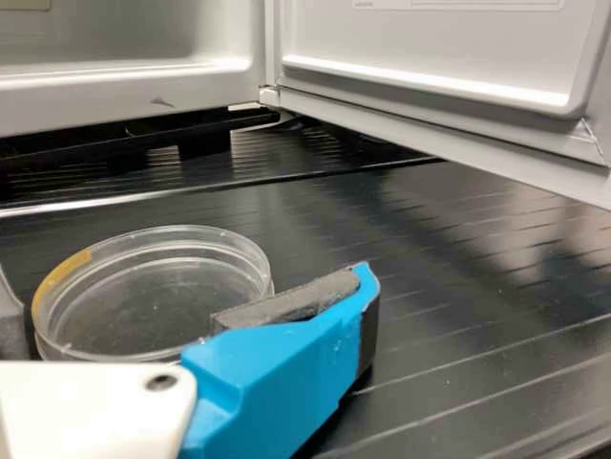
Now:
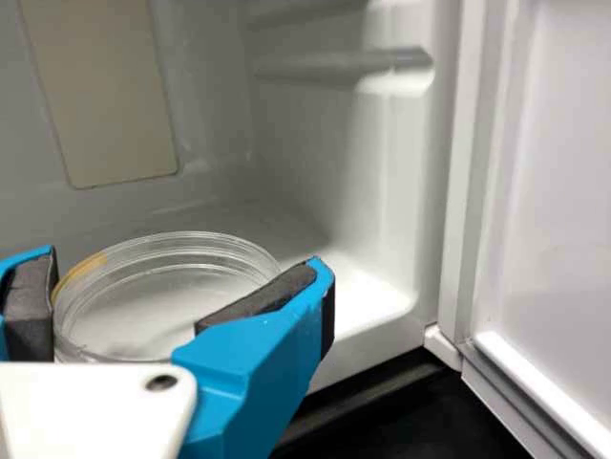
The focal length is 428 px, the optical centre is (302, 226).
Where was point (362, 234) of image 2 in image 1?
[213, 29]
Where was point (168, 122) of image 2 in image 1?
out of view
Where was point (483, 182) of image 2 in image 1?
out of view
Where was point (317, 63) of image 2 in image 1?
out of view
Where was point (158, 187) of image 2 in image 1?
[32, 19]
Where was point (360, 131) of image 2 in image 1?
out of view
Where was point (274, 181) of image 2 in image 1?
[138, 19]
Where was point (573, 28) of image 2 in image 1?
out of view
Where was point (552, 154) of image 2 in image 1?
out of view
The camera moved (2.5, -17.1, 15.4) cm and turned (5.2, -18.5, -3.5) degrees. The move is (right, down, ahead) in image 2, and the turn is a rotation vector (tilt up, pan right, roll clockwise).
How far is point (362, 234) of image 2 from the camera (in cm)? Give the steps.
Match in image 1: (213, 29)
Lens distortion: small
Corrected for the turn = (213, 29) rotated by (-5.2, 18.5, 3.5) degrees = (364, 76)
Parallax in y = 76 - 234 = -158 px
Pixels from centre = 76 - 226 = -150 px
Depth = (focal length * move down - pixels from centre * move ahead) / parallax = (428 * (-17.1) - (-150) * 15.4) / (-158) = (-7318.8 - (-2310)) / (-158) = -5008.8 / (-158) = 31.7 cm
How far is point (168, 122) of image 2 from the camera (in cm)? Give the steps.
Match in image 1: out of view, so can't triangulate
Depth by eye ≈ 44.1 cm
